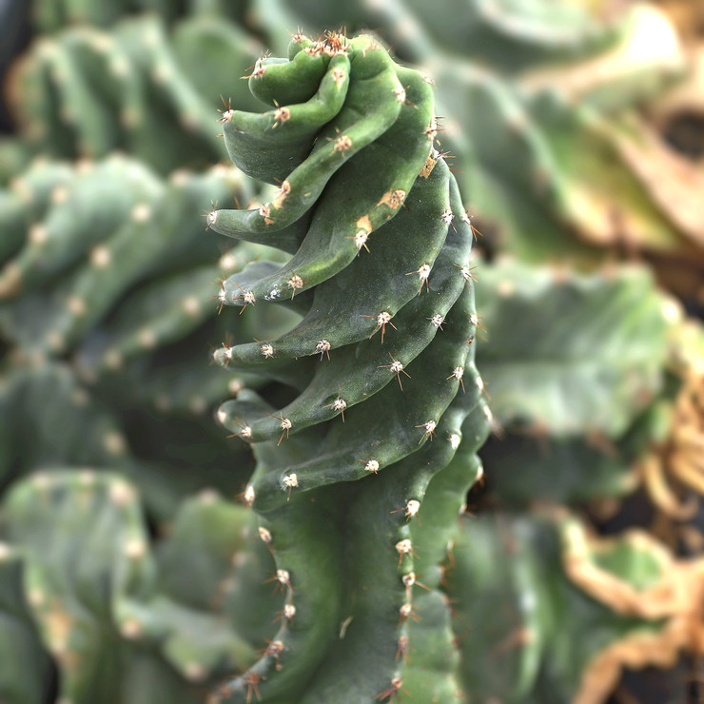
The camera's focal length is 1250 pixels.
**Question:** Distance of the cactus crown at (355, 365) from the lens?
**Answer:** 438 millimeters

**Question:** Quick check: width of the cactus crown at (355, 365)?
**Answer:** 88 millimeters

